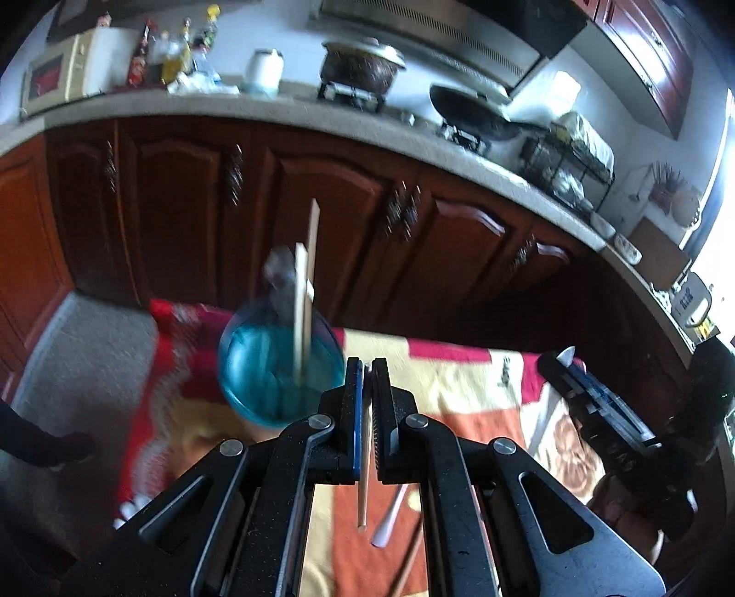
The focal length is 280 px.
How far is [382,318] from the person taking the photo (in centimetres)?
96.2

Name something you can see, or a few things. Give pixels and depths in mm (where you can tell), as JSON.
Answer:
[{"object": "thin wooden chopstick", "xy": [364, 464]}, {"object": "blue-rimmed holder", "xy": [257, 373], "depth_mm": 278}, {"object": "blanket", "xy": [463, 395], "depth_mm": 423}]

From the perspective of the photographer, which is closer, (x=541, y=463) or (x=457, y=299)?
(x=541, y=463)

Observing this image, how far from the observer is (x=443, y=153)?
0.57 metres

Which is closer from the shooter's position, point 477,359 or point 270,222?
point 477,359

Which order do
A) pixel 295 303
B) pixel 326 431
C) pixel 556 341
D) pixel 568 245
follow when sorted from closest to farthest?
pixel 326 431 → pixel 295 303 → pixel 568 245 → pixel 556 341

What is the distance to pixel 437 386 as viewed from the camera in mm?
414

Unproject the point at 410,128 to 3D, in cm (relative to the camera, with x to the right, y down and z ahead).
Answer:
(11.9, -43.7, 61.8)

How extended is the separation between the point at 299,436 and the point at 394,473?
2.9 cm

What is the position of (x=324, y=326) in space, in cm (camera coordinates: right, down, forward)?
(-4.0, 2.6, 28.5)

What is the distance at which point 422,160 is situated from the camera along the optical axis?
599 millimetres

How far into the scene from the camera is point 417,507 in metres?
0.28

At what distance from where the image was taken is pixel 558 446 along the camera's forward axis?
0.40 meters

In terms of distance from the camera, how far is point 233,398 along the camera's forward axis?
0.21 m

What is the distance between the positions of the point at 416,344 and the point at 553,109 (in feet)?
4.53

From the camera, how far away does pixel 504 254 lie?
80.8 cm

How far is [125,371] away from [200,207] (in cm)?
63.5

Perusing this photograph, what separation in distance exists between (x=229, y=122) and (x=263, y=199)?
216 mm
